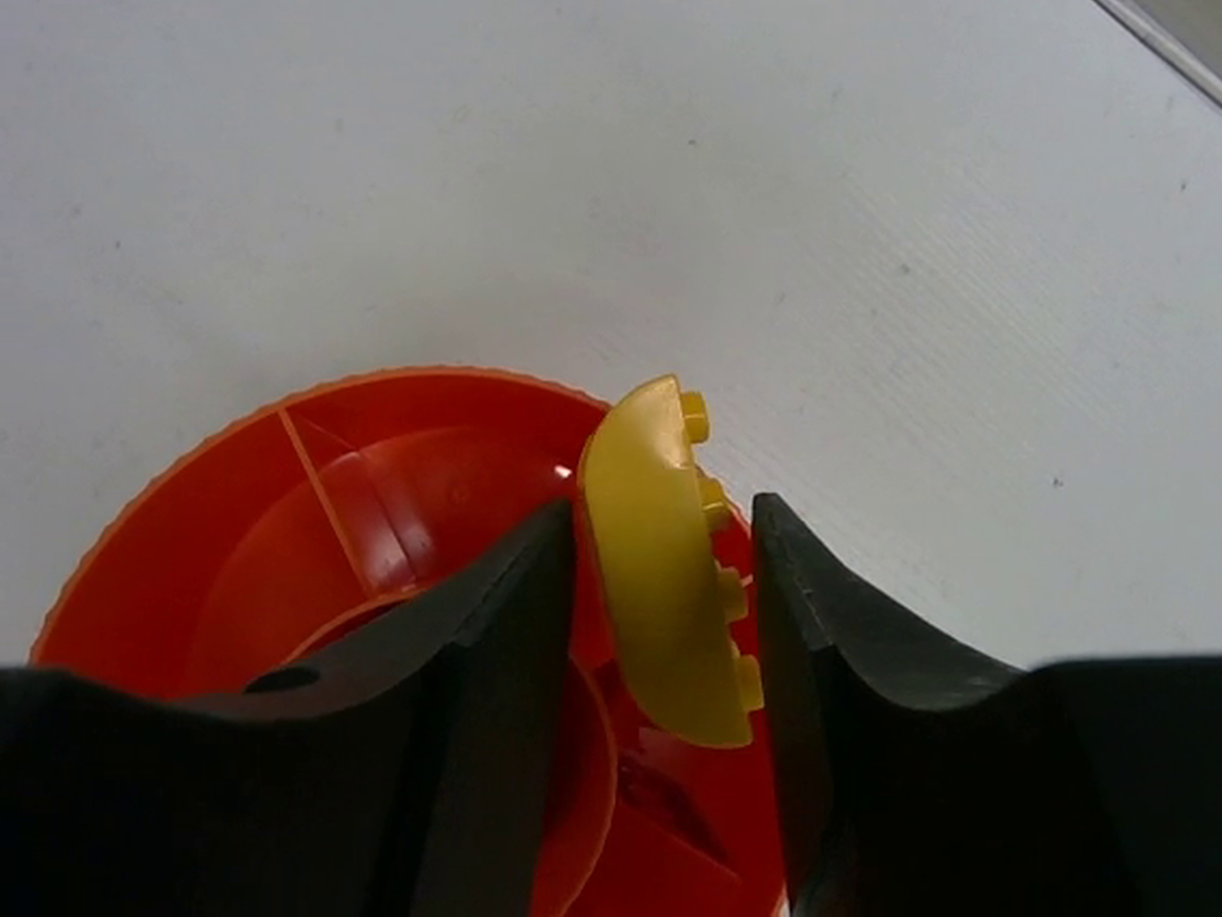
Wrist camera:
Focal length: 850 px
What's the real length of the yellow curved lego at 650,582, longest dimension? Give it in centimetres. Around 6.2cm
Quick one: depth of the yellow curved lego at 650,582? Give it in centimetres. Around 13.9cm
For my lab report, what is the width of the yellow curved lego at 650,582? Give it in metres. Around 0.020m
